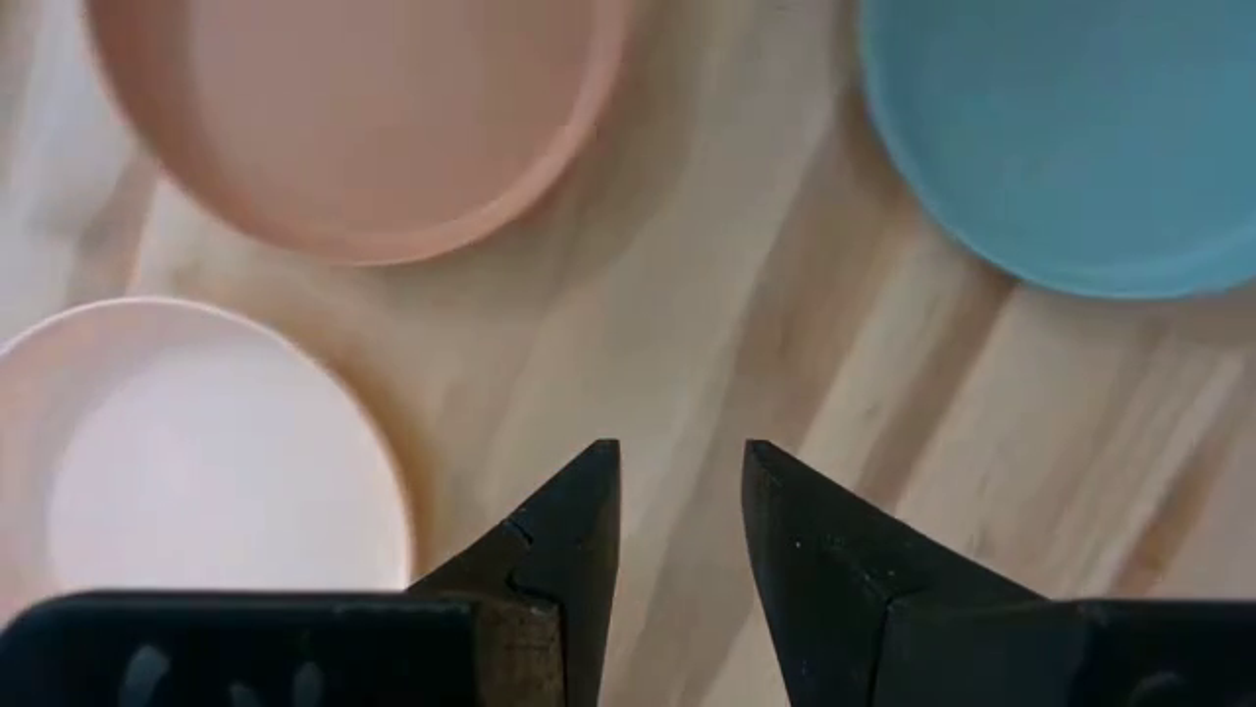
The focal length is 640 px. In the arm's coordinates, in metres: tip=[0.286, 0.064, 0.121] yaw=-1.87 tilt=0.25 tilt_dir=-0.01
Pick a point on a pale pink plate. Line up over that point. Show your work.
Pale pink plate: at (199, 470)
Where the gripper would land: (686, 371)
Error right in the picture ≈ -0.198 m
Error up in the picture ≈ -0.040 m
Picture right, in the arm's axes = (cos(yaw), sin(yaw)) = (cos(-1.87), sin(-1.87)) = (-0.295, -0.956)
Picture up, in the arm's axes = (-sin(yaw), cos(yaw)) = (0.956, -0.295)
Move = error right * picture right + error up * picture up = -0.198 * (-0.295, -0.956) + (-0.040) * (0.956, -0.295) = (0.020, 0.201) m
New position = tip + move = (0.286, 0.064) + (0.020, 0.201) = (0.306, 0.265) m
Distance to move = sqrt(0.020^2 + 0.201^2) = 0.202 m
Lined up before moving (within 0.02 m)? 0.202 >= 0.02, so no
